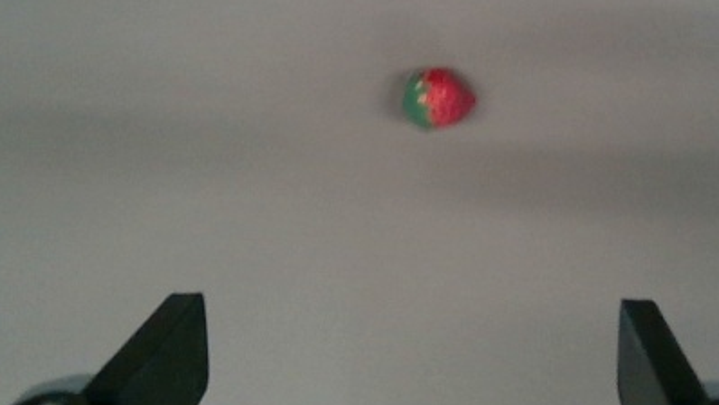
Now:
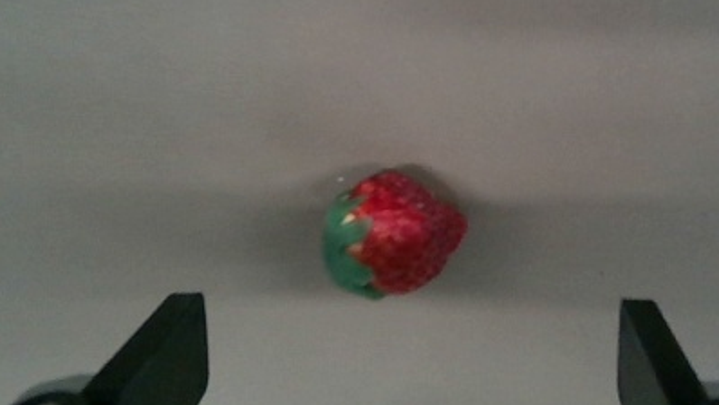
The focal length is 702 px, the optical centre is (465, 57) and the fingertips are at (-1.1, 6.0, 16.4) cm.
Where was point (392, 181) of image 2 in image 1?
[439, 74]
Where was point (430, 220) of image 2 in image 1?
[458, 93]
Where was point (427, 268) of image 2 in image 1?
[456, 117]
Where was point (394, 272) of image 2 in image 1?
[439, 116]
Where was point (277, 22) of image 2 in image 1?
out of view
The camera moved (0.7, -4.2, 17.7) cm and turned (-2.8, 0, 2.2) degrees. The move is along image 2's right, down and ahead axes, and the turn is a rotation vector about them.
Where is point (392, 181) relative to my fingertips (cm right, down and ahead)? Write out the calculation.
Match in image 1: (439, 74)
Lens distortion: small
Without the rotation = (439, 74) rotated by (2.8, 0, -2.2) degrees = (439, 41)
Shift in y = 41 − 181 = -140 px
Pixels from centre = 41 − 57 = -16 px
Depth = (focal length × move down − pixels from centre × move ahead) / shift = (702 × (-4.2) − (-16) × 17.7) / (-140) = (-2948.4 − (-283.2)) / (-140) = -2665.2 / (-140) = 19.0 cm
Right of the camera = (x − centre x) × depth / focal length = (392 − 465) × 19.0 / 702 = -2.0 cm
Down from the camera = (y − centre y) × depth / focal length = (181 − 57) × 19.0 / 702 = 3.4 cm
From the fingertips = (right, down, depth) − fingertips = (-2.0, 3.4, 19.0) − (-1.1, 6.0, 16.4) = (-0.9, -2.6, 2.6) cm
Would closing now pinch that exact spot? no
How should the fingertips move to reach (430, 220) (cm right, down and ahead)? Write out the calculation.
Match in image 1: (458, 93)
Lens distortion: small
Without the rotation = (458, 93) rotated by (2.8, 0, -2.2) degrees = (459, 59)
Shift in y = 59 − 220 = -161 px
Pixels from centre = 59 − 57 = 2 px
Depth = (focal length × move down − pixels from centre × move ahead) / shift = (702 × (-4.2) − 2 × 17.7) / (-161) = (-2948.4 − 35.4) / (-161) = -2983.8 / (-161) = 18.5 cm
Right of the camera = (x − centre x) × depth / focal length = (430 − 465) × 18.5 / 702 = -0.9 cm
Down from the camera = (y − centre y) × depth / focal length = (220 − 57) × 18.5 / 702 = 4.3 cm
From the fingertips = (right, down, depth) − fingertips = (-0.9, 4.3, 18.5) − (-1.1, 6.0, 16.4) = (0.2, -1.7, 2.1) cm
Would closing now pinch that exact spot? no
